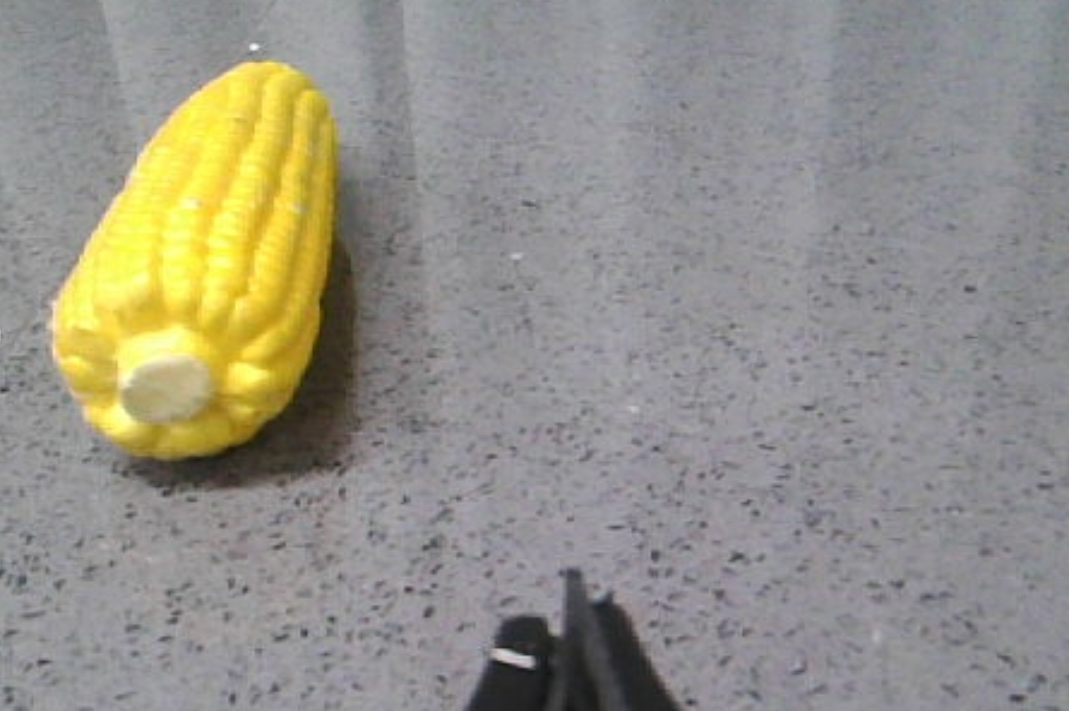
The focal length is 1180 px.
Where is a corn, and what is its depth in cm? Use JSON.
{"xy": [188, 299], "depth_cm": 22.0}
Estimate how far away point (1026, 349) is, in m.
0.278
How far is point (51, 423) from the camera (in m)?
0.260
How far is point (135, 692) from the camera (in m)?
0.193
